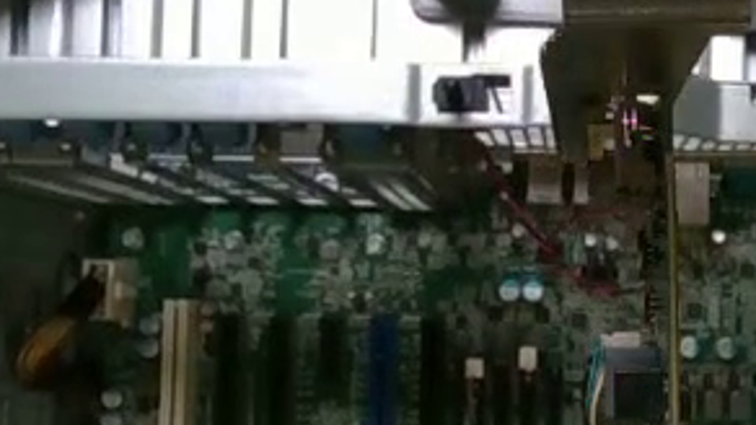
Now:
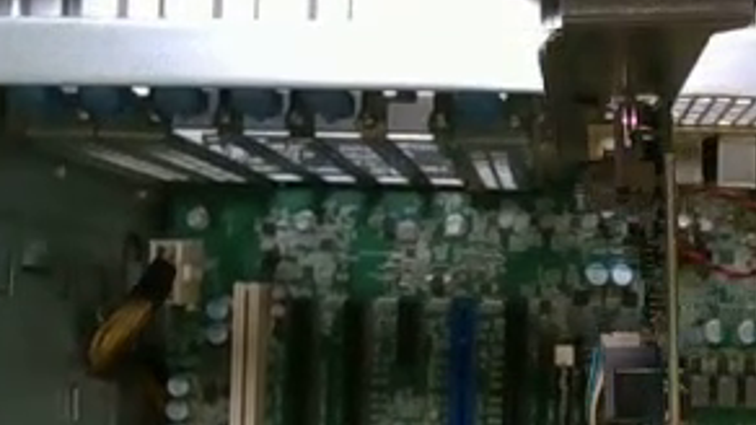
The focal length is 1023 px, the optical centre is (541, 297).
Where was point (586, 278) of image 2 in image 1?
[499, 295]
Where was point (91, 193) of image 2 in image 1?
[23, 216]
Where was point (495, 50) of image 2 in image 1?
[360, 84]
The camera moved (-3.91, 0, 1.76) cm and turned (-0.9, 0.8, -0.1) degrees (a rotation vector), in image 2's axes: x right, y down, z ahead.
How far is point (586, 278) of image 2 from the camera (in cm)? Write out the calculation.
In image 1: (499, 295)
Lens distortion: small
Without the rotation = (499, 295) rotated by (0.9, -0.8, 0.1) degrees = (485, 279)
Parallax in x = 485 − 586 = -101 px
Pixels from centre = 485 − 541 = -56 px
Depth = (focal length × move right − pixels from centre × move ahead) ÷ parallax = (1023 × (-3.91) − (-56) × 1.76) ÷ (-101) = (-3999.93 − (-98.56)) ÷ (-101) = -3901.37 ÷ (-101) = 38.6 cm
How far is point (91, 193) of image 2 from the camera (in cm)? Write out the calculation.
In image 1: (23, 216)
Lens distortion: small
Without the rotation = (23, 216) rotated by (0.9, -0.8, 0.1) degrees = (4, 198)
Parallax in x = 4 − 91 = -87 px
Pixels from centre = 4 − 541 = -537 px
Depth = (focal length × move right − pixels from centre × move ahead) ÷ parallax = (1023 × (-3.91) − (-537) × 1.76) ÷ (-87) = (-3999.93 − (-945.12)) ÷ (-87) = -3054.81 ÷ (-87) = 35.1 cm
